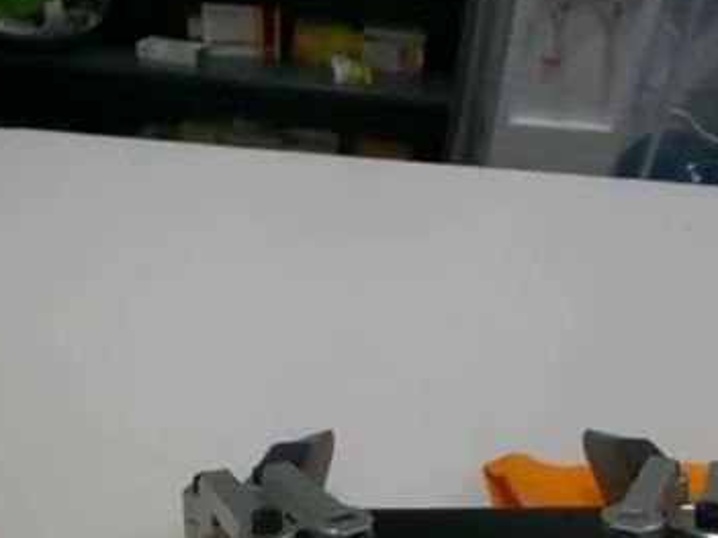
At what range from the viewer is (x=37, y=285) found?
33.5cm

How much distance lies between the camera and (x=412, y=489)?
0.802 ft

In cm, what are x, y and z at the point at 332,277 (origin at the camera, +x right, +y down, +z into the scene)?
(-1.3, 0.4, 35.1)

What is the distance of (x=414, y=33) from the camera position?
63.77 inches

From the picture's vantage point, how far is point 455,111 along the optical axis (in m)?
1.564

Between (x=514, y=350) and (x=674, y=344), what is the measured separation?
0.084 m

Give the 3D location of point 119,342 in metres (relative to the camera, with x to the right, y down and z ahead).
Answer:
(-0.103, 0.032, 0.304)

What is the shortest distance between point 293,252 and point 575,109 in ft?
4.107

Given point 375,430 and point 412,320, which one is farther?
point 412,320

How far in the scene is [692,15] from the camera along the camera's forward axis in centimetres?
138.6

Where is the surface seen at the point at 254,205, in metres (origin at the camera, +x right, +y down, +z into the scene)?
(-0.060, -0.037, 0.408)

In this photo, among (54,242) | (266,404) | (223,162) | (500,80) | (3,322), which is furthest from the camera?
(500,80)

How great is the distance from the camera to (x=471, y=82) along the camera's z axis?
159.9 cm

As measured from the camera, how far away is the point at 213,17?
160.2 cm

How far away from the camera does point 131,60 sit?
154.9 centimetres

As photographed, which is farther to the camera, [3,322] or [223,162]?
[223,162]

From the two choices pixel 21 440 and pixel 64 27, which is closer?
pixel 21 440

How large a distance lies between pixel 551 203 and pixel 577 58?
1096 millimetres

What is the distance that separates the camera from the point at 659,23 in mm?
1660

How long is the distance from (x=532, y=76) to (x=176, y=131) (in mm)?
914

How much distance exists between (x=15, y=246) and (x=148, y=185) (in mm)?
86

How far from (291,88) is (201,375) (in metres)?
1.298

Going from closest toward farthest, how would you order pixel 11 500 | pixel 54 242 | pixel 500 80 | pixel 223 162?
pixel 11 500 → pixel 54 242 → pixel 223 162 → pixel 500 80
